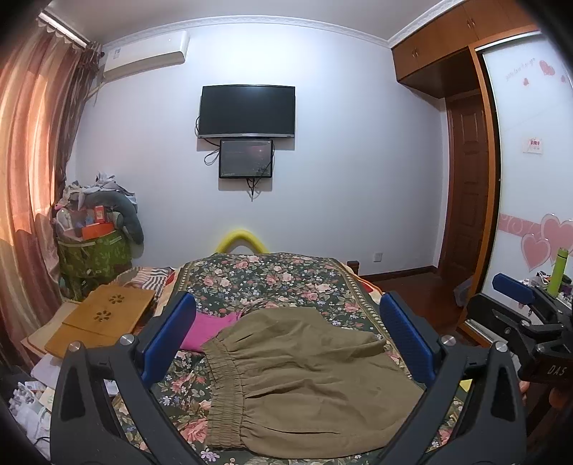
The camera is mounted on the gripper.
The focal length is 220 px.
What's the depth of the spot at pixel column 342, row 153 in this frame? 1.75 m
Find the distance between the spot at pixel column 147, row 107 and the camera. 1.37 m
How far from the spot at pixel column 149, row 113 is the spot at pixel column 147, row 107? 0.07 m
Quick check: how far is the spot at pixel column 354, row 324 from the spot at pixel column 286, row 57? 2.00 m
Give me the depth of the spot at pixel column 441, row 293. 1.72 m
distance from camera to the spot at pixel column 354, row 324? 0.59 m
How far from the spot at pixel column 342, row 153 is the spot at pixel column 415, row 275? 1.59 m
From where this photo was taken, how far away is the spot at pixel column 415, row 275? 2.17 m
